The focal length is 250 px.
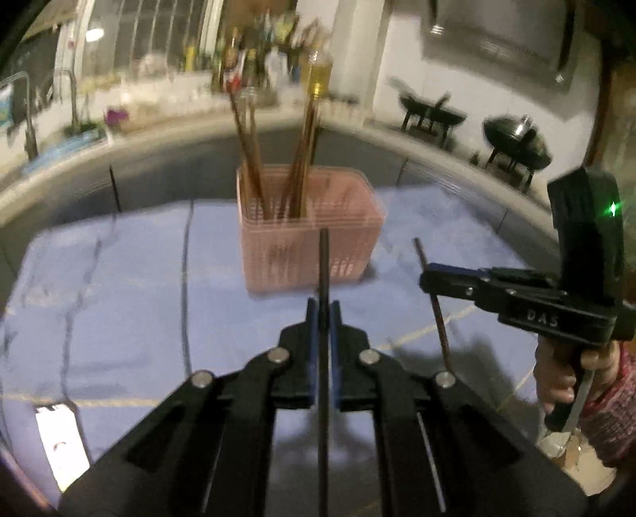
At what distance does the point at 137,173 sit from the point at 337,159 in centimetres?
69.7

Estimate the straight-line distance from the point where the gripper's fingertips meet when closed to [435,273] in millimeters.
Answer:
87

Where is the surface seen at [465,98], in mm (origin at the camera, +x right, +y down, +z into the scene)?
(700, -748, 872)

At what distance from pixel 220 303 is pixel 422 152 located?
71.1cm

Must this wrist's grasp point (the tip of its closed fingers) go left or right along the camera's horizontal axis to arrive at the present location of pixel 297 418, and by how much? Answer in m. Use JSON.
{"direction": "left", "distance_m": 0.022}

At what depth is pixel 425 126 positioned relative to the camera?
2.931ft

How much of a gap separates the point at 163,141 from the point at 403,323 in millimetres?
628

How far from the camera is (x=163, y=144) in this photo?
1.520 feet

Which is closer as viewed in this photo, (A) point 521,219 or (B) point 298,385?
(B) point 298,385

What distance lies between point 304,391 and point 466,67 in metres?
1.376

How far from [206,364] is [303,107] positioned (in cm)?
102.2

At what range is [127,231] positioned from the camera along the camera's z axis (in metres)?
0.310

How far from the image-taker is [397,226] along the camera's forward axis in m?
0.476

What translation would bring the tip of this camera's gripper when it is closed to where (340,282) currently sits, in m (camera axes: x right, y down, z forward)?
(0.024, 0.005, 0.189)

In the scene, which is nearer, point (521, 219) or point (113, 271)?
point (113, 271)

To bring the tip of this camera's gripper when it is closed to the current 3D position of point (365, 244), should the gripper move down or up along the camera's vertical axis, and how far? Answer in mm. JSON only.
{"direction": "up", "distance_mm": 43}

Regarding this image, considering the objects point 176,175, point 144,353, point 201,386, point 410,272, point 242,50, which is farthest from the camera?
point 242,50

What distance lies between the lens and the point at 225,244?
0.343 meters

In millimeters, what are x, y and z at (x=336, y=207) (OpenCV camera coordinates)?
(20, -62, 342)

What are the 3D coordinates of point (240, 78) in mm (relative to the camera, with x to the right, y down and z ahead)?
(-372, -787, 868)

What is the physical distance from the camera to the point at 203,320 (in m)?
0.240

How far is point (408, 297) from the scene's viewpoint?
331mm

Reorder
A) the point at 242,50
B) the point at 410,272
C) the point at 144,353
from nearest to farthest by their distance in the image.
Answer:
the point at 144,353 → the point at 410,272 → the point at 242,50

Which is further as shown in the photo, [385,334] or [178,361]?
[385,334]

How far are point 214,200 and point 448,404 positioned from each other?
0.752 m

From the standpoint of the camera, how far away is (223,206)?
0.425m

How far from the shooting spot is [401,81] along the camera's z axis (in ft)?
3.362
